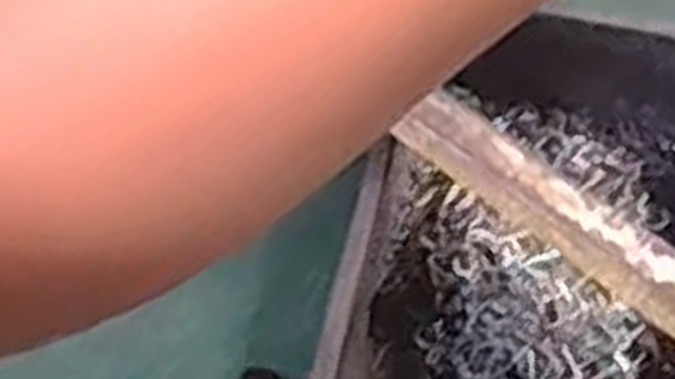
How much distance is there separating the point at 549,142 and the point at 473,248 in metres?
0.123

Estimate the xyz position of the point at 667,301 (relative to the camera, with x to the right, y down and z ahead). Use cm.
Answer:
(18.1, 6.2, 70.8)

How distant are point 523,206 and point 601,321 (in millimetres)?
116

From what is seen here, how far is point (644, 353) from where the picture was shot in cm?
82.5

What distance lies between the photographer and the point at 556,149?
89.9cm

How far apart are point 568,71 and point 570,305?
192 mm

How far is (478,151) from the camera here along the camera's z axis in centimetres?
75.9

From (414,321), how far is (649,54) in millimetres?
250

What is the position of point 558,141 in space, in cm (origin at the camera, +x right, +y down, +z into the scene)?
(15.5, -3.4, 90.6)

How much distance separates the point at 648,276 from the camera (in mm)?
711

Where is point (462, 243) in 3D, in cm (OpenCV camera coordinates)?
(8.1, 3.5, 83.2)

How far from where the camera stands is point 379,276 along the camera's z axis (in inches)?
34.39

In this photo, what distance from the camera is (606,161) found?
90.5 centimetres

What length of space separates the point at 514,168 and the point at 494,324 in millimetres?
106

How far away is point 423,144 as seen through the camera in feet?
2.516

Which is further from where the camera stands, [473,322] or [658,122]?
[658,122]

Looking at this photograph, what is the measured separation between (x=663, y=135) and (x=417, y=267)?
21.7 cm

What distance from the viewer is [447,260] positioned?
81.5cm

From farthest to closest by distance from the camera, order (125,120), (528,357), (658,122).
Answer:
(658,122), (528,357), (125,120)

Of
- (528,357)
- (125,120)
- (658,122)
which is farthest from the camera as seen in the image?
(658,122)

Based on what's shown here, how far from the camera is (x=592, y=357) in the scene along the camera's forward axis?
0.797m

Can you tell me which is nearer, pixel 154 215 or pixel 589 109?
pixel 154 215

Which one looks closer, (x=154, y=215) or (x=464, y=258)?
(x=154, y=215)
